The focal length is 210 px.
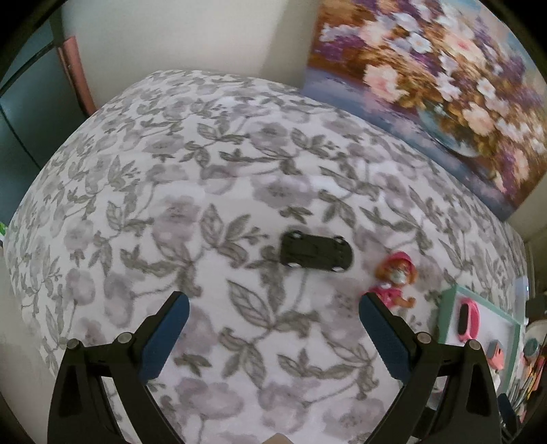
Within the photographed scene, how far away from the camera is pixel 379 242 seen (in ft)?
0.766

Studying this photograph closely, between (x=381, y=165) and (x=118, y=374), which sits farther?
(x=381, y=165)

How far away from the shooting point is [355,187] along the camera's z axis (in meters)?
0.265

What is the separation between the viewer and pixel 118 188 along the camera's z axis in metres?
0.242

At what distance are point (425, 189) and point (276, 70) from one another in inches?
16.65

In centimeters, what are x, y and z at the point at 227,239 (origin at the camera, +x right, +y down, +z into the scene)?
(-4.9, 0.6, 22.3)

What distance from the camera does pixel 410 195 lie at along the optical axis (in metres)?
0.272

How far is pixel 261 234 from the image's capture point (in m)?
0.229

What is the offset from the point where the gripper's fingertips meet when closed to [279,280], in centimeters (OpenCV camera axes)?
(0.7, 1.2, 7.8)

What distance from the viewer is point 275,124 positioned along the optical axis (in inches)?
12.34

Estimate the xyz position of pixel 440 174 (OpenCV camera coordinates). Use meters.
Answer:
(0.336, -0.121, 0.308)

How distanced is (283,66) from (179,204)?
1.362ft

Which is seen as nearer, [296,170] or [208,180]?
[208,180]

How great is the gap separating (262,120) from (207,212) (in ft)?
0.644

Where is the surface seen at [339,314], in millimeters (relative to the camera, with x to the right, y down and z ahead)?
(69, 81, 197)

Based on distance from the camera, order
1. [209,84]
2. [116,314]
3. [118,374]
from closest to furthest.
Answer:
[118,374]
[116,314]
[209,84]

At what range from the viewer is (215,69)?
433 millimetres

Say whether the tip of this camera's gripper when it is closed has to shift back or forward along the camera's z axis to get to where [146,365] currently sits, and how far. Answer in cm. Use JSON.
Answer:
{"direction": "back", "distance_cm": 7.3}

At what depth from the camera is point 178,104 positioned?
33.7cm

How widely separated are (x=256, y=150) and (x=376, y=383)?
1.089ft

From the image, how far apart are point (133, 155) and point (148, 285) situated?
22.2 cm

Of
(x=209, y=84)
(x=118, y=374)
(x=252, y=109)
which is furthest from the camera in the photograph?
(x=209, y=84)

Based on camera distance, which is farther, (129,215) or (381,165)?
(381,165)

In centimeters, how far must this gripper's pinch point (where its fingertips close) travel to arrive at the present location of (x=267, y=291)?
7.6

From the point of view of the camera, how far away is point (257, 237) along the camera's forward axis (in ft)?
0.744

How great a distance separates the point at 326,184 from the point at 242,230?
4.89 inches

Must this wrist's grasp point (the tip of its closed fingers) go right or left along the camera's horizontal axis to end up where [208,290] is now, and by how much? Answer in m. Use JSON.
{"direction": "left", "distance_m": 0.065}
